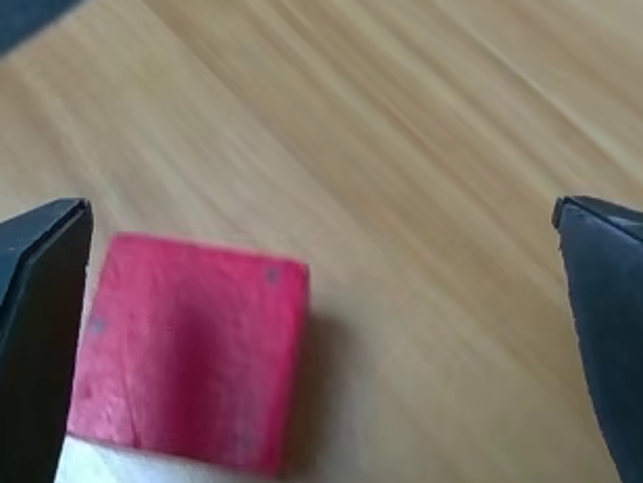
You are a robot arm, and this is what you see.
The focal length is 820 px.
I need to know which is nearer the camera, the surface at 596,55 or the surface at 55,354. Answer in a sentence. I'd say the surface at 55,354.
What is the distance between the camera and the surface at 315,192? Tell me briefly. Roughly 19.7 cm.
Less than 20 cm between the lens and the surface at 589,284? Yes
I want to know how far the surface at 125,111 is from the camera. Answer in a sentence. Its depth is about 20.6 cm.
Is the surface at 413,69 at a shallower depth than the surface at 11,392? No
